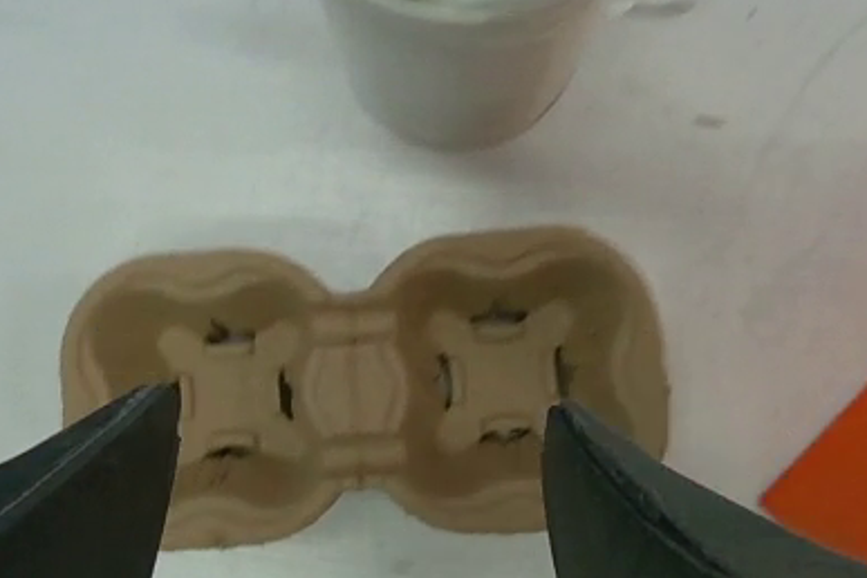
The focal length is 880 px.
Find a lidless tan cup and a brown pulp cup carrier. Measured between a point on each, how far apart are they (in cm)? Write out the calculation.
Lidless tan cup: pixel (451, 77), depth ≈ 28.5 cm
Brown pulp cup carrier: pixel (413, 388), depth ≈ 31.8 cm
Difference in the image plane ≈ 10.4 cm
Depth difference = 31.8 - 28.5 = 3.3 cm
Distance = √(difference in the image plane² + depth difference²) = √(10.4² + 3.3²) = 10.9 cm
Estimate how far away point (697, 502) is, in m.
0.10
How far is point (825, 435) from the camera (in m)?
0.36
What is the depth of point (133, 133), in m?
0.40
